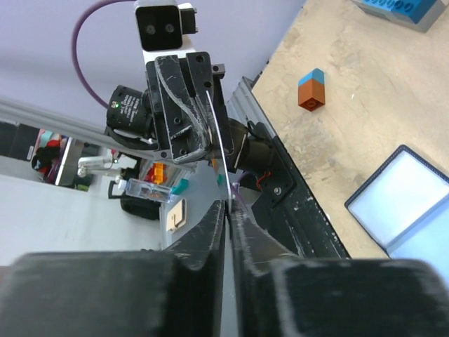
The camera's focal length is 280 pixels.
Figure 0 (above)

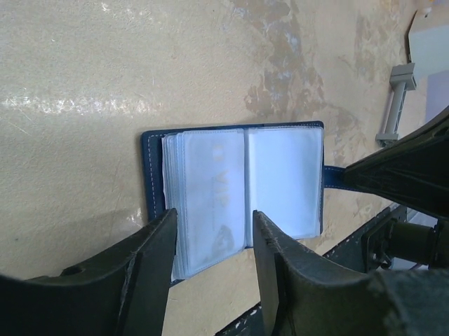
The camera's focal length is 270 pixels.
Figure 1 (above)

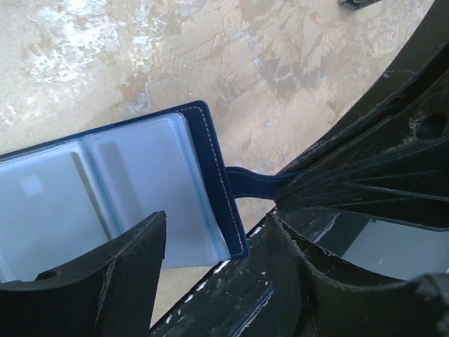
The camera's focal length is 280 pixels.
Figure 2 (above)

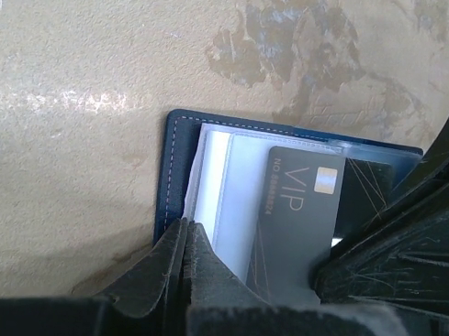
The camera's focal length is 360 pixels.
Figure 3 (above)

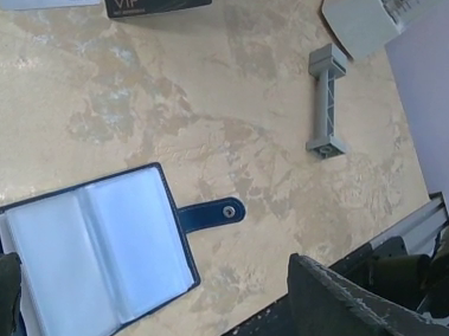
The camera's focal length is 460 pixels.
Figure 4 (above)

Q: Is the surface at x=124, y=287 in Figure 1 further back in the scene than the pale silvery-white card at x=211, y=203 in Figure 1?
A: no
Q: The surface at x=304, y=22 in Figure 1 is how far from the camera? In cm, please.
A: Approximately 26.5 centimetres.
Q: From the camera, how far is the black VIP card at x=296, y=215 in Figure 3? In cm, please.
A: I'd estimate 15.6 centimetres.
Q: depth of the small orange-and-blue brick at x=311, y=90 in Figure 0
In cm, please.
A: That's 44.8 centimetres.
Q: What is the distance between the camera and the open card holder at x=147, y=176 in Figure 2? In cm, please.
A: Depth: 16.2 centimetres.
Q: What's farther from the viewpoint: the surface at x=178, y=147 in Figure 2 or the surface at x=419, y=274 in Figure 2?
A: I'd go with the surface at x=419, y=274 in Figure 2.
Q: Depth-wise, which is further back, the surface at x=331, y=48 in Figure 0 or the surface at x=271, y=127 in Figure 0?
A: The surface at x=271, y=127 in Figure 0 is the farther one.
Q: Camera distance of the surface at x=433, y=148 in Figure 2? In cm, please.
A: Depth: 9.3 centimetres.
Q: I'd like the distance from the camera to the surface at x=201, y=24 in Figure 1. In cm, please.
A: Maybe 18.4 centimetres.
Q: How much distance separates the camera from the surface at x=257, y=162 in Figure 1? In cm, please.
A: 21.3 centimetres.
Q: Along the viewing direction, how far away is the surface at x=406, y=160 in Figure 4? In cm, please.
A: Its depth is about 72.9 centimetres.
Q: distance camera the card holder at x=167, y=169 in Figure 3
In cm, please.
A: Depth: 14.5 centimetres.
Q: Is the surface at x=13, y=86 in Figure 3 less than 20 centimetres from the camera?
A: yes
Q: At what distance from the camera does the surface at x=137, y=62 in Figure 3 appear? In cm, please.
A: That's 13.7 centimetres.
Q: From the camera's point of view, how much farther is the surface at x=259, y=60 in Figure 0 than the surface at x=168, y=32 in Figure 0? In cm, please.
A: 43.5 centimetres.
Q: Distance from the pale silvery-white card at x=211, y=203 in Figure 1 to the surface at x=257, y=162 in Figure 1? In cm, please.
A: It comes to 5.2 centimetres.
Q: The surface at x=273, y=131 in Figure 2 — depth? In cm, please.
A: 25.7 centimetres, roughly.
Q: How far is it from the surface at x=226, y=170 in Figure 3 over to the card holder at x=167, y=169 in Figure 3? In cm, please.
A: My estimate is 2.5 centimetres.
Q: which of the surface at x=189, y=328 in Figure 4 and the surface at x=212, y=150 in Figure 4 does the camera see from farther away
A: The surface at x=212, y=150 in Figure 4 is further.
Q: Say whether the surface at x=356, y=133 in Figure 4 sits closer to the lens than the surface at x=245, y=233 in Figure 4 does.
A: no
